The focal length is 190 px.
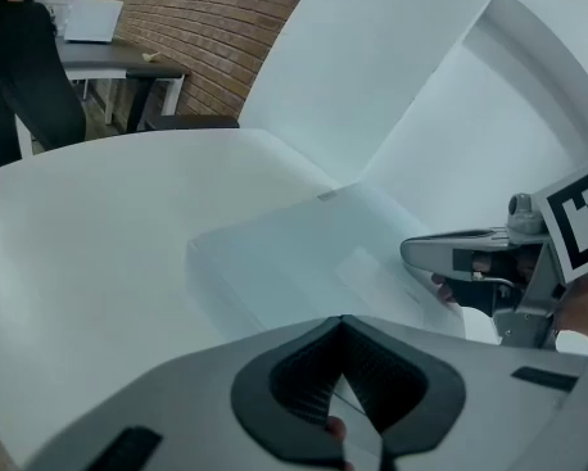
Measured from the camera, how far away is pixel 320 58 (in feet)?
1.218

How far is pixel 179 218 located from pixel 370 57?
1.626 feet

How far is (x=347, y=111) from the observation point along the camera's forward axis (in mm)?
398

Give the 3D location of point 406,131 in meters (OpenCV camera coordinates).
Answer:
(0.252, -0.244, 0.362)

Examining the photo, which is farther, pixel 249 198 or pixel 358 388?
pixel 249 198

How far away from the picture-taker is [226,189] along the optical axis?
0.852ft

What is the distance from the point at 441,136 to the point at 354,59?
29.5 centimetres

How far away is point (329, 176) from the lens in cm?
47.5

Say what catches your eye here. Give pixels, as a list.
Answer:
- folder [294, 259]

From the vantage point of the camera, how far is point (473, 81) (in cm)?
27.6

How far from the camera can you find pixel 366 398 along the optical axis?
82 millimetres

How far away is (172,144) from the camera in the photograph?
271 mm

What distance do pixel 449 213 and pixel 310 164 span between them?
0.439m

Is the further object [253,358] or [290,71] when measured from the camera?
[290,71]

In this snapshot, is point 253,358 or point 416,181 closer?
point 253,358

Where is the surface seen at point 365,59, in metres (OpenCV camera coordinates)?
(0.144, -0.407, 0.326)

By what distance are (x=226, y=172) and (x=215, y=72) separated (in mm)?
834

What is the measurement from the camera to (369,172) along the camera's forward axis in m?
0.435
